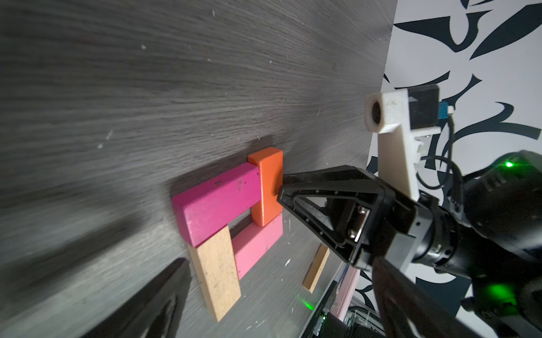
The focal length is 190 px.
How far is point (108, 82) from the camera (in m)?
0.078
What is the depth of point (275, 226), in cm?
18.5
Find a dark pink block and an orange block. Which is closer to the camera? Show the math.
Dark pink block: pixel (216, 201), depth ≈ 12.0 cm
Orange block: pixel (268, 187), depth ≈ 16.0 cm
Comparison: 12.0 < 16.0
Closer: dark pink block
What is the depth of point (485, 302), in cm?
15.9
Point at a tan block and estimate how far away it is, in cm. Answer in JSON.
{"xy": [216, 275], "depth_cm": 13.6}
